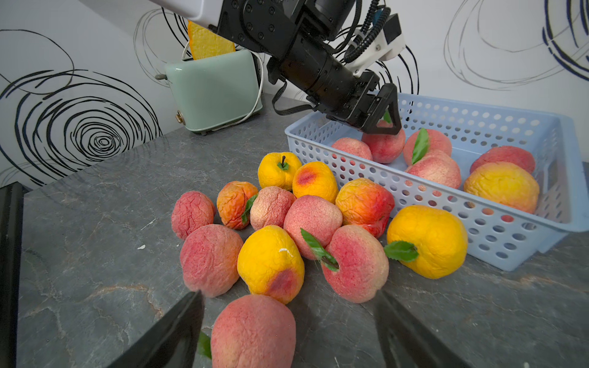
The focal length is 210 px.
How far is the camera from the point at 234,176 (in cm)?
41.6

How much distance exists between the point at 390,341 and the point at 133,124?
0.760m

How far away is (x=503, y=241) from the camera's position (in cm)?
20.9

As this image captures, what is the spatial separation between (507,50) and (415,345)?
558mm

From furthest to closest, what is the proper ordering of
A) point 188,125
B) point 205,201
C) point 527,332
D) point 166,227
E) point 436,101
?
1. point 188,125
2. point 436,101
3. point 166,227
4. point 205,201
5. point 527,332

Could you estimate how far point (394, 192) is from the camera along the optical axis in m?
0.268

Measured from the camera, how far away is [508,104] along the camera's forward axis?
1.343 feet

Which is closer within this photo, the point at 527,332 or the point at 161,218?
the point at 527,332

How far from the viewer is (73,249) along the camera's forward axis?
0.318m

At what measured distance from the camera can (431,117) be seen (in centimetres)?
40.6

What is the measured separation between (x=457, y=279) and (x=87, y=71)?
822 millimetres

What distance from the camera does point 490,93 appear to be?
41.9cm

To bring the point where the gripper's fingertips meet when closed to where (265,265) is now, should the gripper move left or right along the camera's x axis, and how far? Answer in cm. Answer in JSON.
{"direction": "left", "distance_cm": 2.2}

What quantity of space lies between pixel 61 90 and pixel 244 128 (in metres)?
0.431

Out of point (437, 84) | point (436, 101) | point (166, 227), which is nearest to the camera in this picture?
point (166, 227)

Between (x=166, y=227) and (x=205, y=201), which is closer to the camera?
(x=205, y=201)

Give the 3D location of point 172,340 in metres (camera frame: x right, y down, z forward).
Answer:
(-0.040, 0.051, 0.071)

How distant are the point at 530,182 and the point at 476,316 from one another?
0.517ft

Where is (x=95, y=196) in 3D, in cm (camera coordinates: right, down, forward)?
(-38.8, 2.6, 41.5)

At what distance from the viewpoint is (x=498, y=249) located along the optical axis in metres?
0.216

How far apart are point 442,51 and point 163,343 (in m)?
0.614

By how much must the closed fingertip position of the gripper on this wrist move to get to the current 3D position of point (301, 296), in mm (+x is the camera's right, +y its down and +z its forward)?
(14, 68, 136)

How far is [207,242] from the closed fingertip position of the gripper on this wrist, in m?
0.140

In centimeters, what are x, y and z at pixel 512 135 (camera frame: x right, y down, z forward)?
(37.2, -7.3, 34.1)

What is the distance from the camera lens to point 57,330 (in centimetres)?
23.1

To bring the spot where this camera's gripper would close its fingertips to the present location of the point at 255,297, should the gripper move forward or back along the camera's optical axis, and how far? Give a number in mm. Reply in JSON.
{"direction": "forward", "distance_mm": 79}

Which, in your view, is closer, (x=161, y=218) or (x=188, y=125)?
(x=161, y=218)
